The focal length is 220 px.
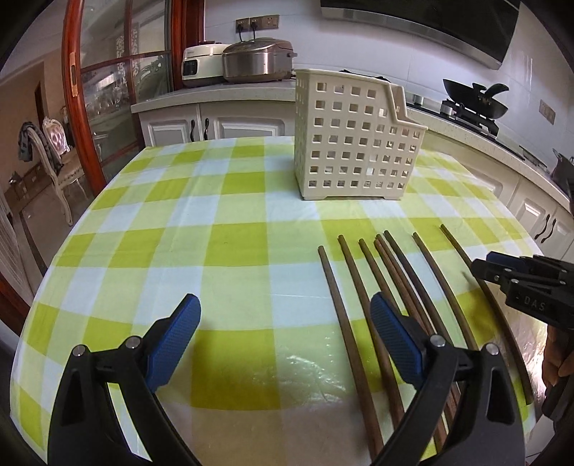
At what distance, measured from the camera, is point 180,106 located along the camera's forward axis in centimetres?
64.5

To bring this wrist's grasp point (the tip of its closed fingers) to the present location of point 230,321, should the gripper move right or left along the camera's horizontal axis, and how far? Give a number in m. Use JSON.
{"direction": "left", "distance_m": 0.040}

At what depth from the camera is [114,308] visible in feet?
0.464

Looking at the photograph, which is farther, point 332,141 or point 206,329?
point 332,141

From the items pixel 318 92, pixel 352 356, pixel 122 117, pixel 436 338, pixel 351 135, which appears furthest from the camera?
pixel 122 117

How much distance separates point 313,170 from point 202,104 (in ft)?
2.057

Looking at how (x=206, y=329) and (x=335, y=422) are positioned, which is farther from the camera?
(x=206, y=329)

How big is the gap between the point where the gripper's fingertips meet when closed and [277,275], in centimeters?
4.8

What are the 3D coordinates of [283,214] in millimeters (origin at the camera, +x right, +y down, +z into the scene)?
(-2, -23, 237)

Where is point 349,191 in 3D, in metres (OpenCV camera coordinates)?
(0.075, -0.053, 0.252)

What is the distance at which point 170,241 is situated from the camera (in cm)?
20.3

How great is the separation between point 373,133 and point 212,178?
21.8cm

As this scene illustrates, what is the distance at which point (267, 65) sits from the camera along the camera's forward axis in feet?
2.194

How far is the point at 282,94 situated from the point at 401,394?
65.3cm

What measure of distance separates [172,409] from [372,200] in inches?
11.54

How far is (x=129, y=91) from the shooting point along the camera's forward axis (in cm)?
73.6

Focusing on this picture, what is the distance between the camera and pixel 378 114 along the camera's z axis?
7.30 inches

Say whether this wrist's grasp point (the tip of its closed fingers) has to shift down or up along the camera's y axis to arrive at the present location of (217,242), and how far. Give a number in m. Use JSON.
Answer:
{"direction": "up", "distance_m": 0.029}

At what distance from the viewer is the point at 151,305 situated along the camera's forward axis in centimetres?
14.9

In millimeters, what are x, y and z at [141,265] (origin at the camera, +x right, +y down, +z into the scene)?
(-138, 28, 177)

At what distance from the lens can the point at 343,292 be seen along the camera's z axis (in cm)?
16.7

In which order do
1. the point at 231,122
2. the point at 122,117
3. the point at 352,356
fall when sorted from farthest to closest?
the point at 122,117 → the point at 231,122 → the point at 352,356

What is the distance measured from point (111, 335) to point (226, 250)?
0.131 metres

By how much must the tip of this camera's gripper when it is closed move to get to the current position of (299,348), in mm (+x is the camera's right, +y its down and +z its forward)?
(9, 40, 3)

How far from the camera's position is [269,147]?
0.384m

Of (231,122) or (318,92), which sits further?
(231,122)
